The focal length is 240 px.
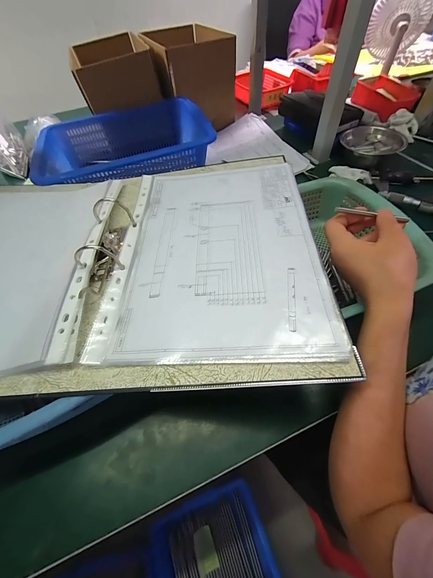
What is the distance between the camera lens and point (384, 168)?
48.8 cm

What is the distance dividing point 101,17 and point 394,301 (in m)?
1.844

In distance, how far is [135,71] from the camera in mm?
506

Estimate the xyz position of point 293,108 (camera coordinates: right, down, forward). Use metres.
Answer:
(0.194, -0.457, 0.596)

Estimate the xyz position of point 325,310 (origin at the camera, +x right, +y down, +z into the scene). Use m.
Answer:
(0.102, 0.021, 0.221)

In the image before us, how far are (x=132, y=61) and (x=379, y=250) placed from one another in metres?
0.617

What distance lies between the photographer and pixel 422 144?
563 mm

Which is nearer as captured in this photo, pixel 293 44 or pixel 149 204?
pixel 149 204

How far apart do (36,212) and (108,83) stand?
340 mm

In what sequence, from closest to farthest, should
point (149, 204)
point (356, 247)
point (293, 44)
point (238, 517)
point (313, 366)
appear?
point (313, 366), point (356, 247), point (149, 204), point (238, 517), point (293, 44)

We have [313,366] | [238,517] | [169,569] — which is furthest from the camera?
[238,517]

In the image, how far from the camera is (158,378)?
8.10 inches

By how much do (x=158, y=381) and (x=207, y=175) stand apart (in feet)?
1.013

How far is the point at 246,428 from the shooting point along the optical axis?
0.261 meters

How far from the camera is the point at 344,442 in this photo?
0.693 feet

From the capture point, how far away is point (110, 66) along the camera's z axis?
0.488 meters

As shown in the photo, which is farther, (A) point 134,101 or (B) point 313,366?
(A) point 134,101

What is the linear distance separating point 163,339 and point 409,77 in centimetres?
119.5

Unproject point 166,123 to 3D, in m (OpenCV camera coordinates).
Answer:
(-0.121, -0.401, 0.570)

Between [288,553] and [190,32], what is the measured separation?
1.475m

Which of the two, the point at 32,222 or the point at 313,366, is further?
the point at 32,222

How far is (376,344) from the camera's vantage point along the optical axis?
0.211 metres

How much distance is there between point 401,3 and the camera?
2.105ft
